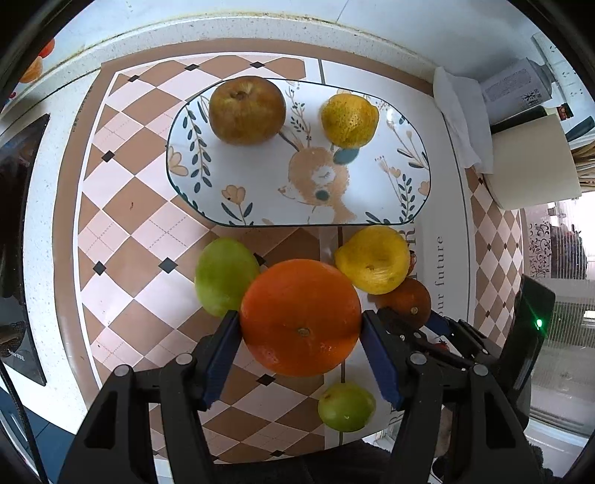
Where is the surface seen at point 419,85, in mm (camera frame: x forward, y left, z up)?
(276, -209, 290)

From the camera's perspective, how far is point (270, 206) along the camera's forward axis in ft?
0.645

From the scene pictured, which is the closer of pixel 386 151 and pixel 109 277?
pixel 109 277

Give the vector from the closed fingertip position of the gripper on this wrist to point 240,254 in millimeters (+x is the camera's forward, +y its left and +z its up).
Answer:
(32, 43, 34)

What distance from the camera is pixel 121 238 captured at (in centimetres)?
17.2

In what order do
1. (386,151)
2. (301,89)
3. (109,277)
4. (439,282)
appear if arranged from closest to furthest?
(109,277), (301,89), (386,151), (439,282)

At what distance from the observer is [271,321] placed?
10.1 cm

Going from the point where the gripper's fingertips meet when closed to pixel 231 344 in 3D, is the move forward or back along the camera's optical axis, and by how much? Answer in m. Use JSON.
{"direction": "back", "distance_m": 0.034}

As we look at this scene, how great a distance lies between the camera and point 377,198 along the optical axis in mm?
228

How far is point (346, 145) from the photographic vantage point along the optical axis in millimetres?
198

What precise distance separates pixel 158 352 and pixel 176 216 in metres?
0.134

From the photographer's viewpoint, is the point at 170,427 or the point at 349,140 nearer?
the point at 170,427

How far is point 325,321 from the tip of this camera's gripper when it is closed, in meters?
0.032

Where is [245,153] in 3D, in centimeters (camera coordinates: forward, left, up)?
(19.7, 5.1, 9.3)

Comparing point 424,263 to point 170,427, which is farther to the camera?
point 424,263

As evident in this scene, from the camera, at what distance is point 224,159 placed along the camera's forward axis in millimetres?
192

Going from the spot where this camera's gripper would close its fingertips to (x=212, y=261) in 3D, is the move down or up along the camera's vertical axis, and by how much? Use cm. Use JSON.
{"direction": "up", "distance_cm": 2.9}

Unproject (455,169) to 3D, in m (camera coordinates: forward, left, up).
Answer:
(0.282, -0.248, 0.132)

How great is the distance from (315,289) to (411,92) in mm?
366

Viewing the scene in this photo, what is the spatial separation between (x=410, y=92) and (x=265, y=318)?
0.388m

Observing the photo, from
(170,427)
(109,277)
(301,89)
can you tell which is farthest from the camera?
(301,89)

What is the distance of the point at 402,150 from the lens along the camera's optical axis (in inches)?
9.31

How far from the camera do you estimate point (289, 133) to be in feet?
0.684

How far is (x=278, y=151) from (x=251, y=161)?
0.094 feet

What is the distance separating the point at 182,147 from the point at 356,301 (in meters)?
0.188

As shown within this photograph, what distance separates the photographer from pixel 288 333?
101 millimetres

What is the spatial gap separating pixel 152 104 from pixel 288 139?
0.169m
